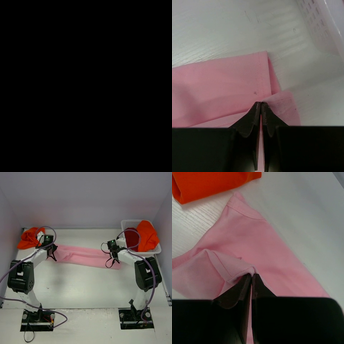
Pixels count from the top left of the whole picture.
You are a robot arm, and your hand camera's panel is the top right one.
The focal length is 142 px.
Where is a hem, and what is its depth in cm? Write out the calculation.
Pixel: (265, 77)
Opposite edges: (260, 52), (266, 96)
Apparent size = √((266 - 260)² + (96 - 52)²) = 44 px
Actual size ≈ 5.7 cm
Depth = focal length · actual size / apparent size = 142 · 5.7 / 44 = 18.4 cm
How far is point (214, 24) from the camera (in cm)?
17.4
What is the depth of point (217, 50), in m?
0.18
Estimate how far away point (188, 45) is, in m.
0.17
